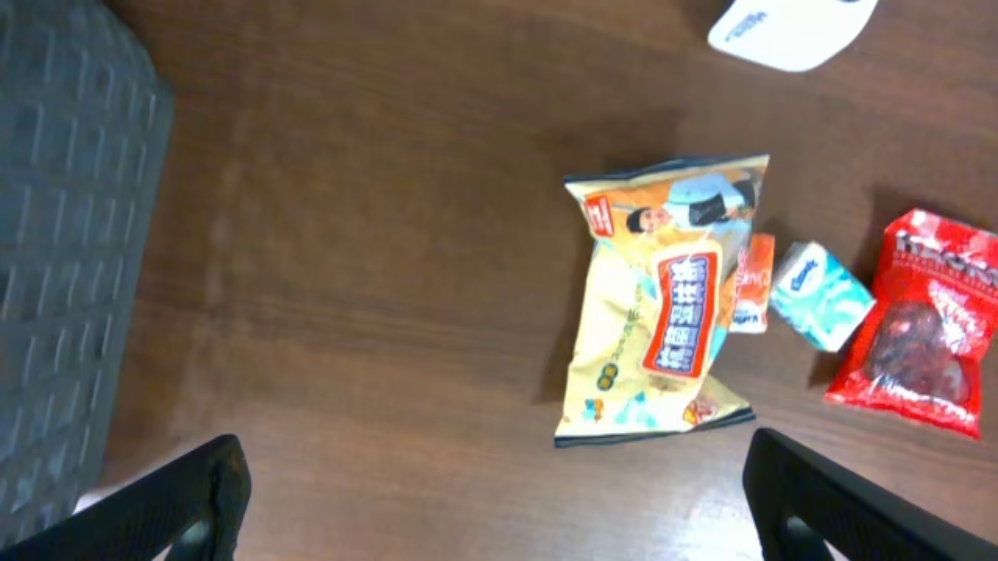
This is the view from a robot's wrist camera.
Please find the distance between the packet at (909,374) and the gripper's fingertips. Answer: The gap is 16.9 inches.
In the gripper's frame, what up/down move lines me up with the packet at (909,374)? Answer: Shift 6.4 inches down.
